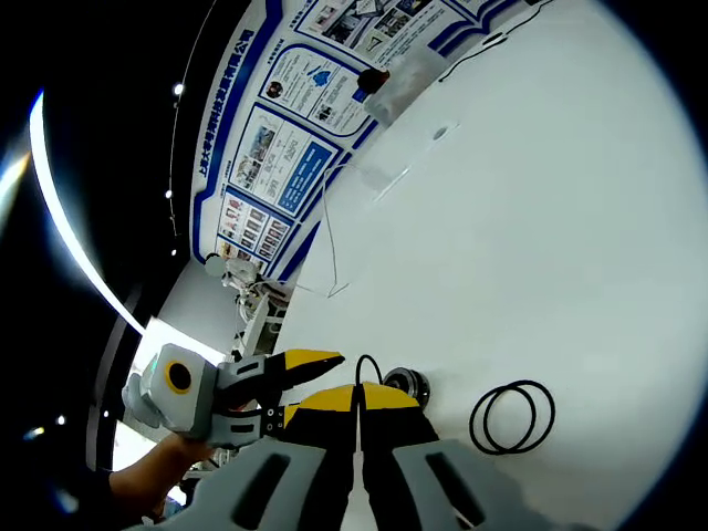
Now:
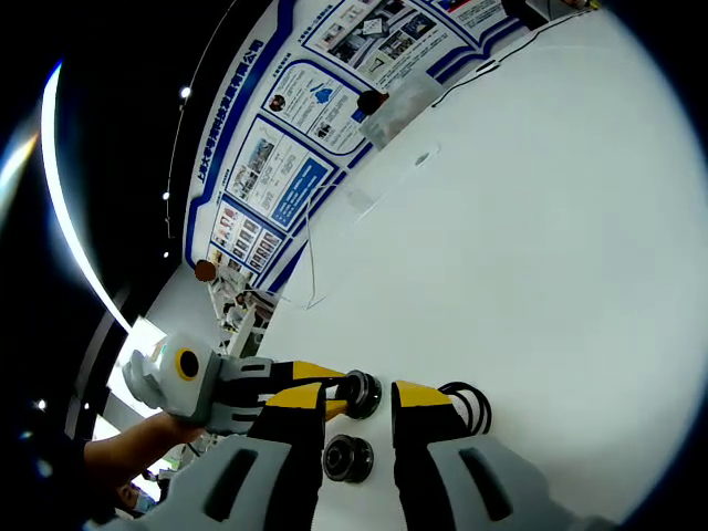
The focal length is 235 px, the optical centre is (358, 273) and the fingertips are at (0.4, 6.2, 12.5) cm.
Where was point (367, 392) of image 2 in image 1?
[417, 391]
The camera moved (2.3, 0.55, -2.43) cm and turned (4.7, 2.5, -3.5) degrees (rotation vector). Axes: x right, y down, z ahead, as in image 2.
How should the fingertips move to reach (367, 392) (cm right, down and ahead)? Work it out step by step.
Same point in image 1: (417, 391)
Lens distortion: too large to triangulate
Estimated depth ≈ 16.8 cm
Right of the camera ≈ 0.7 cm
Down from the camera ≈ 9.3 cm
Offset = (right, down, depth) - fingertips = (0.7, 9.3, 16.8) - (0.4, 6.2, 12.5) = (0.3, 3.1, 4.3) cm
Would closing now pinch that exact spot? no
